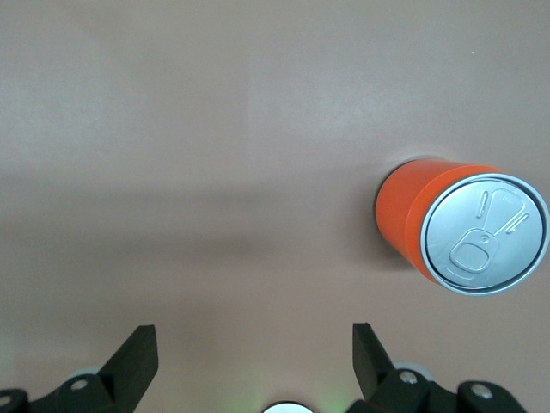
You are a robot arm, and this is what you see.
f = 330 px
1. How do the can at (412, 220) and the spot at (150, 222) compare, which is closer to the camera?
The can at (412, 220).
2. How far is the spot at (38, 49) from where the picture was taken?
Approx. 59.7 centimeters.
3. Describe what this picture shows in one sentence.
An orange can with a silver top stands on a plain, slightly shiny greyish-beige surface, with two black gripper fingers at the bottom edge of the view.
4. depth check: the spot at (417, 183) beyond the spot at (519, 155)?
No.
5. Now find how far the can at (412, 220) is from the spot at (519, 155).
Approx. 31.3 centimeters.
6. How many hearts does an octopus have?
Three hearts
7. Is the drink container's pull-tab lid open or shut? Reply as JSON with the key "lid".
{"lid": "shut"}
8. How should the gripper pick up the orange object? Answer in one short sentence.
Grip it around its sides with gentle pressure so the thin metal doesn't dent.
